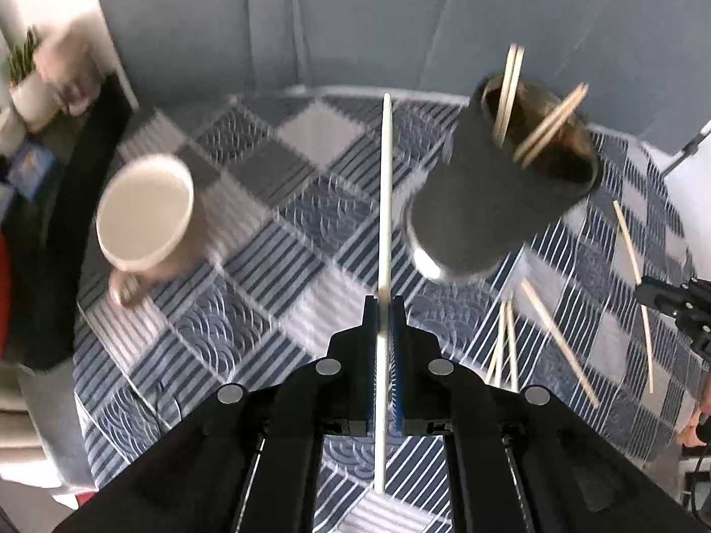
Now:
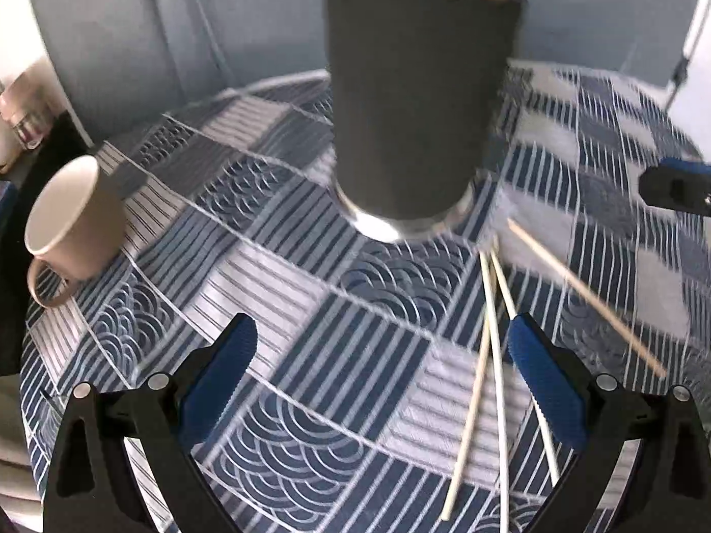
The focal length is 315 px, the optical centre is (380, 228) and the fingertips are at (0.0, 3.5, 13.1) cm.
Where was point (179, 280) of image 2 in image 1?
[271, 291]
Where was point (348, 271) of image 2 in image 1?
[413, 302]
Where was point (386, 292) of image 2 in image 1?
[437, 322]
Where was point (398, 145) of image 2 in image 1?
[478, 240]
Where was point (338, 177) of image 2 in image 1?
[413, 223]
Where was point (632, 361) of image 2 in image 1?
[578, 391]
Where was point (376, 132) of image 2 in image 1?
[467, 229]
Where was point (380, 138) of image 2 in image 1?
[467, 233]
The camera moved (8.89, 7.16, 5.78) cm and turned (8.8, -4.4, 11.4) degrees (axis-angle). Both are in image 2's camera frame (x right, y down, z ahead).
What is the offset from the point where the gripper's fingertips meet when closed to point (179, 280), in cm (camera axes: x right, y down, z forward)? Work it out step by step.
In image 1: (271, 291)
Lens distortion: too large to triangulate
Depth ≈ 19.4 cm
Right of the camera ≈ -14.7 cm
Down from the camera ≈ 3.9 cm
Offset = (right, down, depth) − fingertips = (-14.7, 3.9, 19.4) − (0.0, 3.5, 13.1) = (-14.7, 0.4, 6.3) cm
If I closed now, would that point be between the fingertips? no
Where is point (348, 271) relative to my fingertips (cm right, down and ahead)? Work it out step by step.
In image 1: (413, 302)
Lens distortion: small
Corrected for the turn = (413, 302) rotated by (-8.8, 4.4, -11.4) degrees = (460, 345)
Shift in x = 460 − 348 = 112 px
Pixels from centre = 460 − 380 = 80 px
Depth = (focal length × move right − pixels from centre × move ahead) / shift = (315 × 8.89 − 80 × 5.78) / 112 = (2800.35 − 462.4) / 112 = 2337.95 / 112 = 20.9 cm
Right of the camera = (x − centre x) × depth / focal length = (348 − 380) × 20.9 / 315 = -2.1 cm
Down from the camera = (y − centre y) × depth / focal length = (271 − 228) × 20.9 / 315 = 2.9 cm
Offset = (right, down, depth) − fingertips = (-2.1, 2.9, 20.9) − (0.0, 3.5, 13.1) = (-2.1, -0.6, 7.8) cm
If I closed now, would that point be between the fingertips? no
